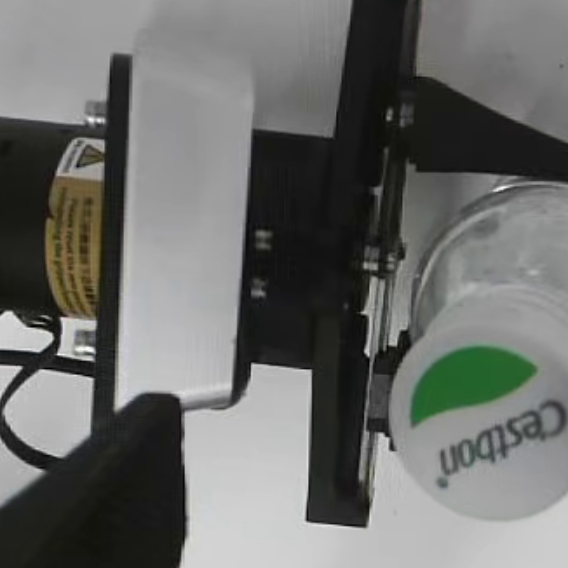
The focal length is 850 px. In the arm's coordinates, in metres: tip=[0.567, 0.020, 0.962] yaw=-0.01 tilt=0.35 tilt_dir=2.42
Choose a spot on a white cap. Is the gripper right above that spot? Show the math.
White cap: at (499, 392)
Spot straight below the gripper: (404, 452)
Offset right in the image ≈ 0.014 m
Offset up in the image ≈ 0.010 m
Image right, in the arm's axes = (cos(yaw), sin(yaw)) = (cos(-0.01), sin(-0.01)) = (1.000, -0.010)
Image up, in the arm's axes = (-sin(yaw), cos(yaw)) = (0.010, 1.000)
Move = offset right · image right + offset up · image up = 0.014 · (1.000, -0.010) + 0.010 · (0.010, 1.000) = (0.014, 0.010) m
New position = tip + move = (0.567, 0.020) + (0.014, 0.010) = (0.581, 0.030) m
Distance to move = √(0.014² + 0.010²) = 0.017 m
Lined up (within 0.02 m)? 0.017 < 0.02, so yes
